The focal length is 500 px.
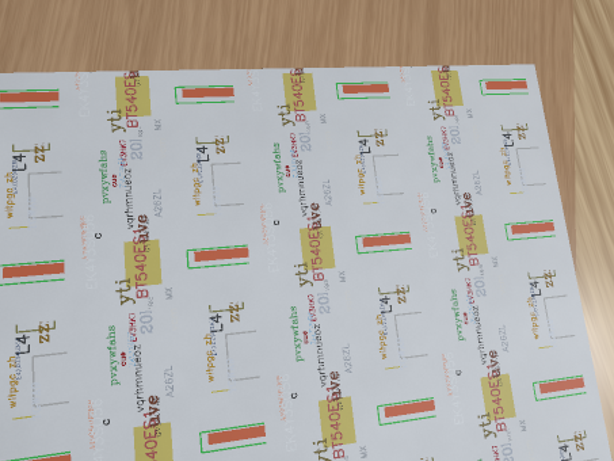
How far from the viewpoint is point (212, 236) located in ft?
0.719

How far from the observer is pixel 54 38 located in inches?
8.92

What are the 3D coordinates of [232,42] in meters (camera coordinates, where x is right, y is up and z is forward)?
(-0.035, 0.089, 0.239)

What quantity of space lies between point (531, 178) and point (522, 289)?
5.7cm

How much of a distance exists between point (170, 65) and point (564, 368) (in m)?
0.231

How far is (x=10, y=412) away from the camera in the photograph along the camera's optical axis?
7.61 inches

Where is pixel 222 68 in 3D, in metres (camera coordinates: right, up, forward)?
(-0.039, 0.075, 0.236)

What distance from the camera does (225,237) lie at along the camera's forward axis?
22.0 cm

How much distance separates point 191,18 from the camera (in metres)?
0.239

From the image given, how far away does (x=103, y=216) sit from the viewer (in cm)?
21.4

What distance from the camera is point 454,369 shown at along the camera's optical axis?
22.4 cm

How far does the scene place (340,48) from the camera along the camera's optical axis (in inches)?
9.75

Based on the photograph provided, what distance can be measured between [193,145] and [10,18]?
0.319 feet

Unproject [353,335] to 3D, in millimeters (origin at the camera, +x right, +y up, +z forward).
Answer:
(20, -47, 220)

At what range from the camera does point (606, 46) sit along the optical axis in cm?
27.4
